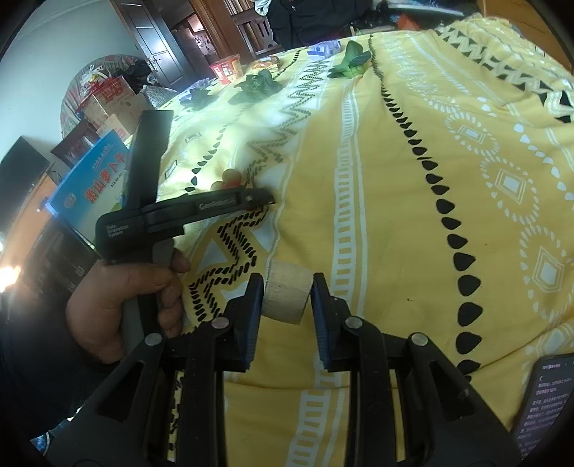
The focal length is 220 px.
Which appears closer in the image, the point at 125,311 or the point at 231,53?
the point at 125,311

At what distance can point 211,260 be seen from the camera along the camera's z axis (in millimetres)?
216

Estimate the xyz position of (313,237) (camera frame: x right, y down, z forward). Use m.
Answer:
(0.025, 0.007, 0.182)

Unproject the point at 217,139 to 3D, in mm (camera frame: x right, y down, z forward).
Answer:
(-123, -167, 374)

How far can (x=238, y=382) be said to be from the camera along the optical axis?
0.420 ft

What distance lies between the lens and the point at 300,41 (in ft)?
3.10

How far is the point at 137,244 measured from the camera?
12.2 centimetres

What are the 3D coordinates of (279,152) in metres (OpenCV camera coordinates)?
(-0.006, -0.099, 0.274)

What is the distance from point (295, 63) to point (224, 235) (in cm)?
74.0

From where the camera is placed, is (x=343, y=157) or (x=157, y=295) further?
(x=343, y=157)

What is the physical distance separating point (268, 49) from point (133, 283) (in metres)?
1.91

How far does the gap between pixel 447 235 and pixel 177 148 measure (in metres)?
0.50

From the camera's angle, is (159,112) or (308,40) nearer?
(159,112)

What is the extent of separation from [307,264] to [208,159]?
10.33 inches

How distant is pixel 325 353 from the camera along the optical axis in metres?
0.07

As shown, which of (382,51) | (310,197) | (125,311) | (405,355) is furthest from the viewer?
(382,51)

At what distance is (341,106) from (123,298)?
373 millimetres

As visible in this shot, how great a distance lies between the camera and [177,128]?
1.797 ft

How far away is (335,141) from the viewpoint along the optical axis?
262 millimetres

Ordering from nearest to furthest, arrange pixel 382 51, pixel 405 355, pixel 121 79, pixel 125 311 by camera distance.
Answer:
pixel 405 355 < pixel 125 311 < pixel 382 51 < pixel 121 79

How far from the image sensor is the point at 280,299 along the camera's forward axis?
10.9 cm

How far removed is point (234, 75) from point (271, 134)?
2.167ft

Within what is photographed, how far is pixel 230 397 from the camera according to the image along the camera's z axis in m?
0.12
